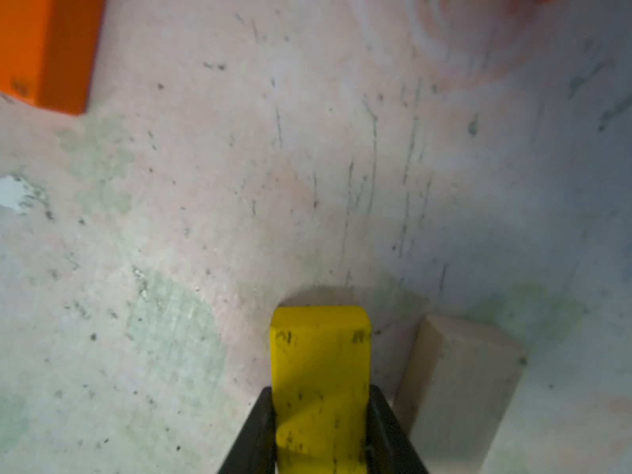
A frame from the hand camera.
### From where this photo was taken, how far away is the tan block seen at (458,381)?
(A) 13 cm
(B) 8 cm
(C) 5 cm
(B) 8 cm

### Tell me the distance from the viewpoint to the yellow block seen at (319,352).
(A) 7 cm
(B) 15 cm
(A) 7 cm

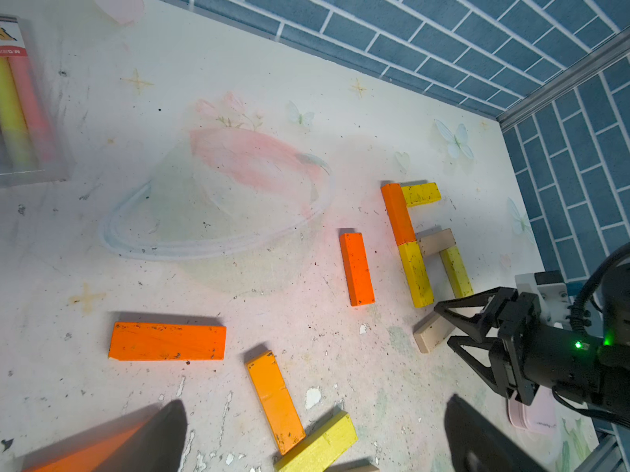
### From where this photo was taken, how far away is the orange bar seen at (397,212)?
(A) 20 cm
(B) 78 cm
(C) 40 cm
(C) 40 cm

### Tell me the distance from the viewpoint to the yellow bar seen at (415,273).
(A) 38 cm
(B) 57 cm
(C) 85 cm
(A) 38 cm

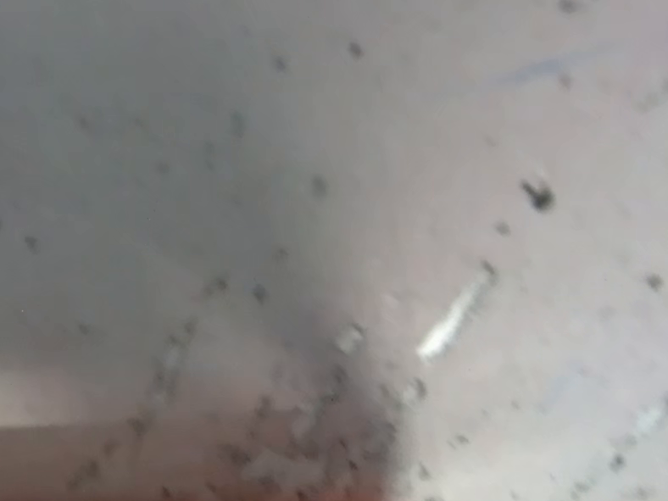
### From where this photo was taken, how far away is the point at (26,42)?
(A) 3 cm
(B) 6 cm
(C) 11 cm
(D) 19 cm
(B) 6 cm

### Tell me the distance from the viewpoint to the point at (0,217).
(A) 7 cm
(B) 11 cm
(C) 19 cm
(A) 7 cm

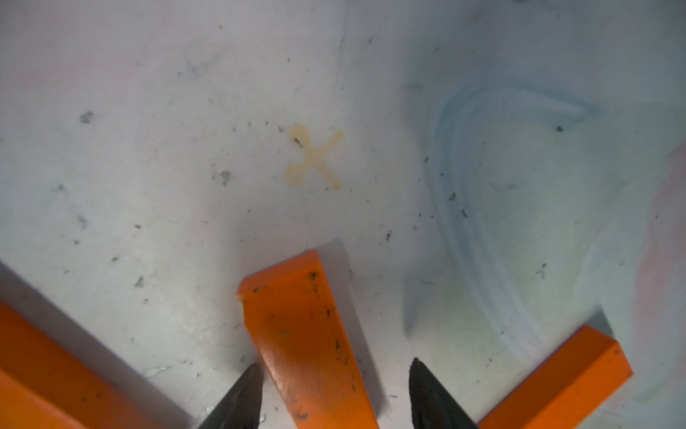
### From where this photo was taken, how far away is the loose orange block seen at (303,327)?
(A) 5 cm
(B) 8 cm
(B) 8 cm

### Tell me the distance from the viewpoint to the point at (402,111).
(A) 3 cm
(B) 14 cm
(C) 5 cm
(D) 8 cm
(D) 8 cm

